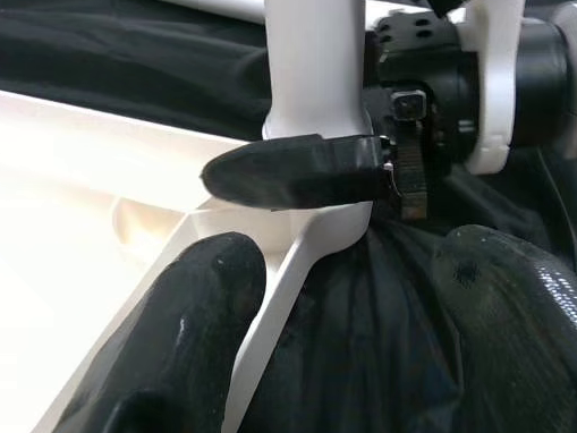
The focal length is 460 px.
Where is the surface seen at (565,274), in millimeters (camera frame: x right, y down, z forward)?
(42, 9, 68)

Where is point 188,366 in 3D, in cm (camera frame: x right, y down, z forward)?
(-1.3, 2.0, 6.2)

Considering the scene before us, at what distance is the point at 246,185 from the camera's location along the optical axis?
6.99 inches

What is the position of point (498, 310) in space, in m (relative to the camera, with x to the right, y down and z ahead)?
(0.034, 0.015, 0.073)

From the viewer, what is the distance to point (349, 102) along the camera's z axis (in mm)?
180

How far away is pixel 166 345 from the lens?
0.062 metres

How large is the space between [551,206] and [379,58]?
0.483 feet

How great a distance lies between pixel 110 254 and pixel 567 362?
0.660ft

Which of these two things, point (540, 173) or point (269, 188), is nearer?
point (269, 188)

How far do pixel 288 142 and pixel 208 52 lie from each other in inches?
8.09

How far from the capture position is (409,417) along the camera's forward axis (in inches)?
7.33

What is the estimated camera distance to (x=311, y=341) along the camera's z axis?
20.3 centimetres

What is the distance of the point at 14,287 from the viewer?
0.704ft

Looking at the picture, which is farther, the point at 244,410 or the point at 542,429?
the point at 244,410

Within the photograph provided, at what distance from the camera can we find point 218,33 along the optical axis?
39.5cm

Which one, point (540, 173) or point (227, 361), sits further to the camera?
point (540, 173)

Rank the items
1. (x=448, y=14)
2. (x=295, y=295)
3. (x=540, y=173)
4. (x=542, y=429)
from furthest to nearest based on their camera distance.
(x=540, y=173)
(x=295, y=295)
(x=448, y=14)
(x=542, y=429)

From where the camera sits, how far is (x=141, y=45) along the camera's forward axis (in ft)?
1.156

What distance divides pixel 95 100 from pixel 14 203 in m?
0.105

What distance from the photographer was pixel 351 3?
16.1 centimetres

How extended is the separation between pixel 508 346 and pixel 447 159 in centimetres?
11.4

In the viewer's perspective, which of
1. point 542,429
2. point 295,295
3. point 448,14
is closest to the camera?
point 542,429

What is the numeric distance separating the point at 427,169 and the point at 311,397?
103mm
